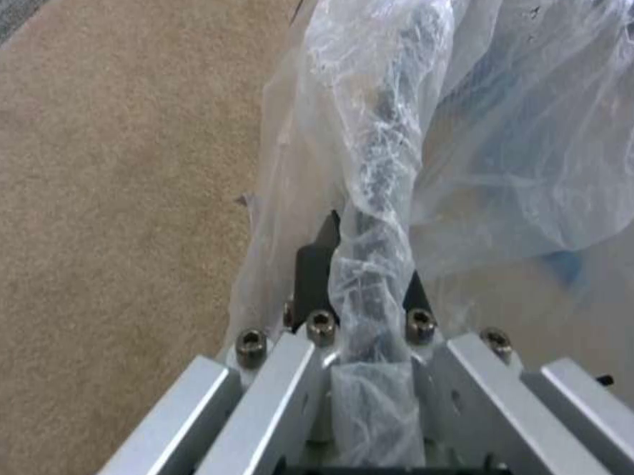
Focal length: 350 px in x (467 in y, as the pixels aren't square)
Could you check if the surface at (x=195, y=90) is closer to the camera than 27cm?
No.

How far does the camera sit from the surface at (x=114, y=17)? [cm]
44.0cm.

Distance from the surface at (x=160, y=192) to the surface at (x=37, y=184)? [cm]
11.3cm.

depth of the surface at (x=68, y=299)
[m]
0.284m.

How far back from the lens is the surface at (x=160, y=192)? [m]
0.394m.

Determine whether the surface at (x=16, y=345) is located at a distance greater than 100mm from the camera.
Yes.

